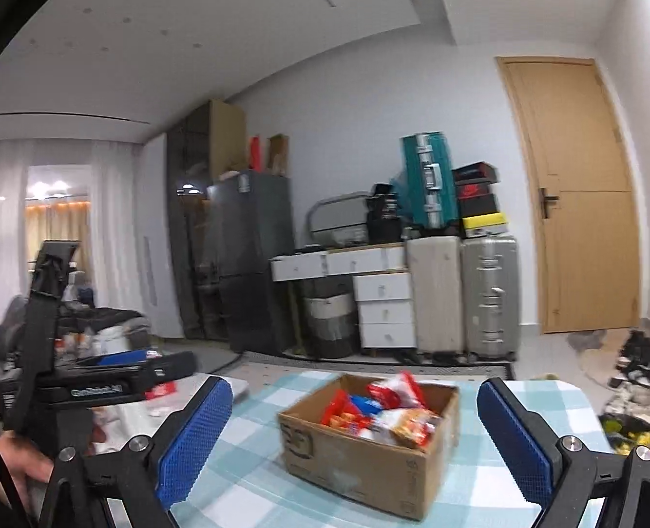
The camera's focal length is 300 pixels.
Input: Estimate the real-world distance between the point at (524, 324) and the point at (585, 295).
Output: The direct distance between the point at (524, 324) and the point at (585, 295) works out to 0.57m.
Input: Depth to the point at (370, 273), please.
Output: In camera coordinates, the point at (370, 273) has a depth of 1.88m.
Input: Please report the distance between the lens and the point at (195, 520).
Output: The point at (195, 520) is at a depth of 0.24m.
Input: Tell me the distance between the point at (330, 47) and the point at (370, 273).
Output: The vector from the point at (330, 47) to the point at (370, 273) has a length of 2.14m.
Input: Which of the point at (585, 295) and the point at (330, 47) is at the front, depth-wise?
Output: Out of the point at (585, 295) and the point at (330, 47), closest to the camera is the point at (585, 295).
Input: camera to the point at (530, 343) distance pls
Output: The point at (530, 343) appears at a camera distance of 1.67m.
